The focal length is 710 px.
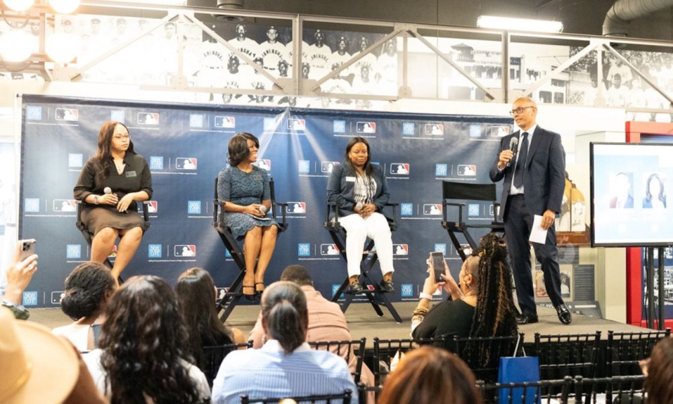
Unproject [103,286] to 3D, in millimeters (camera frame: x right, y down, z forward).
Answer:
(-884, 320, 2699)

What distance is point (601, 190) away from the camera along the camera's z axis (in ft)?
17.5

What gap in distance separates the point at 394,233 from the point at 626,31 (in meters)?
6.92

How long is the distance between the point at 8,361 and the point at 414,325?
8.61ft

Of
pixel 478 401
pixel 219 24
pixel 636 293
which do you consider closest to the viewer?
pixel 478 401

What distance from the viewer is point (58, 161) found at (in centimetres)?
586

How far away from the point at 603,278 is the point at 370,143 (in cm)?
330

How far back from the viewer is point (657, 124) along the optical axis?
8141 mm

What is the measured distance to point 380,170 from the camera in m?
5.73

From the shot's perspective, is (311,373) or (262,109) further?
(262,109)

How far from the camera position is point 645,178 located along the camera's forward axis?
17.9ft

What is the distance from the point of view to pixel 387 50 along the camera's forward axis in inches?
376

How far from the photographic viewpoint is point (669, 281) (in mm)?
8438

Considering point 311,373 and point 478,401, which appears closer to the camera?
point 478,401

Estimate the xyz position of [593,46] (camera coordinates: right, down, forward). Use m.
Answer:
(2.59, -1.57, 7.18)

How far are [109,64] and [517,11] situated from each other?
6424 millimetres

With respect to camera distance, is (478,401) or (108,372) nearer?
(478,401)

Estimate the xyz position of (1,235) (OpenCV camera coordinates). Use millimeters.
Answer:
(-3578, 356, 7609)

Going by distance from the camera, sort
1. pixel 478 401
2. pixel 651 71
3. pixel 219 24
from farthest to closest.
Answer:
pixel 651 71
pixel 219 24
pixel 478 401

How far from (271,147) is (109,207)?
1.69m

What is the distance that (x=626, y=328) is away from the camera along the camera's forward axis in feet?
16.8

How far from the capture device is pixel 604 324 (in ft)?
17.2

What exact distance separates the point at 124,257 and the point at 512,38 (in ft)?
25.4
